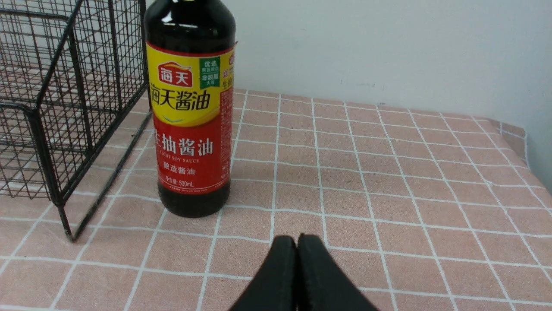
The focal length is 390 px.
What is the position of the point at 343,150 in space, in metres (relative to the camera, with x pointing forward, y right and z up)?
(0.522, 0.089, 0.012)

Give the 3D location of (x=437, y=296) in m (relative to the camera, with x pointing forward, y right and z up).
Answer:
(0.337, 0.138, -0.118)

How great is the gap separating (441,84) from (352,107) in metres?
0.153

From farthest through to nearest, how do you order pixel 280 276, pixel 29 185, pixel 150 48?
pixel 29 185, pixel 150 48, pixel 280 276

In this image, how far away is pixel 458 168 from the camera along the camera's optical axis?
520 millimetres

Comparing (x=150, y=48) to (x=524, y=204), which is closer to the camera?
(x=150, y=48)

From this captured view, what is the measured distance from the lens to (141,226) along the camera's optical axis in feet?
1.187

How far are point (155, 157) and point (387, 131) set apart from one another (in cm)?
33.1

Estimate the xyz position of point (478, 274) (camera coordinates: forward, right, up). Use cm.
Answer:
(36.5, 18.7, -10.7)

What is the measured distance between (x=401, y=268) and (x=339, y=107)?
1.049ft

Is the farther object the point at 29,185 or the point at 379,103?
the point at 379,103

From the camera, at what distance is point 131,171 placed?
0.427 m

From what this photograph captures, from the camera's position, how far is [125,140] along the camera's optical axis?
1.563 feet

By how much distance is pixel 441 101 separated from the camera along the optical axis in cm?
65.8

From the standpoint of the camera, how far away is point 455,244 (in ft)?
1.301

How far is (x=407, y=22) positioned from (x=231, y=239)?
1.388ft

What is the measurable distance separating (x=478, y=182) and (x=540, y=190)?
0.079 m

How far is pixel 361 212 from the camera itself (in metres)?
0.420

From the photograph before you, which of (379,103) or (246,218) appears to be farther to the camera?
(379,103)

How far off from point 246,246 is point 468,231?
23.8 cm

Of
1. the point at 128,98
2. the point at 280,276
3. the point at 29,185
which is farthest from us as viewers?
the point at 128,98

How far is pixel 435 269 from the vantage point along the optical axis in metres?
0.363

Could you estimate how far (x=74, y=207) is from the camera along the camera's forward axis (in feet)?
1.210
